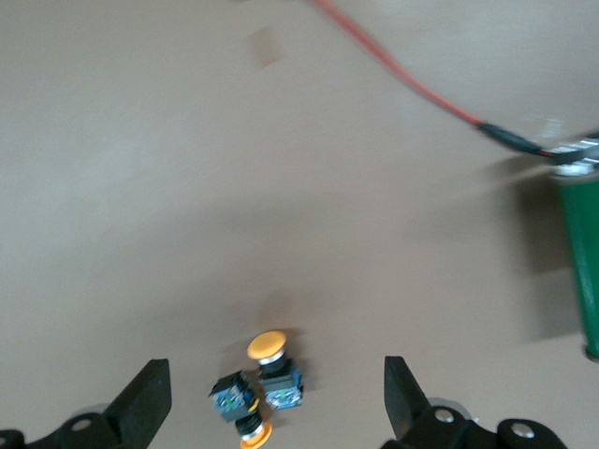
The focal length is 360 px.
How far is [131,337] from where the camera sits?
1.348 feet

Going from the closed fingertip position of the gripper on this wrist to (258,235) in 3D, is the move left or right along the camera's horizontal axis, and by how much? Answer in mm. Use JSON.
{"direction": "left", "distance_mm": 33}

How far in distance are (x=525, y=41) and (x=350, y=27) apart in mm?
143

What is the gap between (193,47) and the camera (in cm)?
32.1

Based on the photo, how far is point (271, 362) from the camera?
36.6 centimetres

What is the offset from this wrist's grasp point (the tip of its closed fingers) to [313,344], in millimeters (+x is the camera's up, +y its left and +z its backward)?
(-63, -22, -225)

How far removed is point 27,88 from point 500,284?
0.493 meters

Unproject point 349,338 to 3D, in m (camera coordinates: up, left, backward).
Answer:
(-0.116, -0.050, -0.382)

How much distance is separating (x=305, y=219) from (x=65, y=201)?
250 millimetres

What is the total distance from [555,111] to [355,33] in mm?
182

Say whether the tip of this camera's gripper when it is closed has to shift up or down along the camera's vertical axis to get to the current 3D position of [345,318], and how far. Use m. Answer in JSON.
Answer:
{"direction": "down", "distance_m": 0.031}

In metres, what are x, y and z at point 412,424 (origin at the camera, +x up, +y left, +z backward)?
(-0.061, -0.034, -0.112)

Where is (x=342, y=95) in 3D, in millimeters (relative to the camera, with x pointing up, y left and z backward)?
(117, -35, -320)

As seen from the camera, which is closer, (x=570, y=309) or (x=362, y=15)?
(x=362, y=15)

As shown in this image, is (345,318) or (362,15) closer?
(362,15)

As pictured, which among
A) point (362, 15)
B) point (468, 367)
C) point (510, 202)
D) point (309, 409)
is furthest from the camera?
point (309, 409)

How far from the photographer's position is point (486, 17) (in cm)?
29.2

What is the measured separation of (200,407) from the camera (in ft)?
1.405

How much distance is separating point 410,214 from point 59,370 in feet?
1.462

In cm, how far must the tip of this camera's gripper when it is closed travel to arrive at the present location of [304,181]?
20.9

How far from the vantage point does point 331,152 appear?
13.14 inches

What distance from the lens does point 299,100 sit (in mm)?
325

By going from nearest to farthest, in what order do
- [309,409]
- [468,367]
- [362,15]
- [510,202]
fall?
[362,15] → [510,202] → [468,367] → [309,409]

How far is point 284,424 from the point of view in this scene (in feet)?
1.384

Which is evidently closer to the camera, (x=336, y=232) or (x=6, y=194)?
(x=336, y=232)

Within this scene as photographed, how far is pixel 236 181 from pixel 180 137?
67mm

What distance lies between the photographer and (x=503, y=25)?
0.959ft
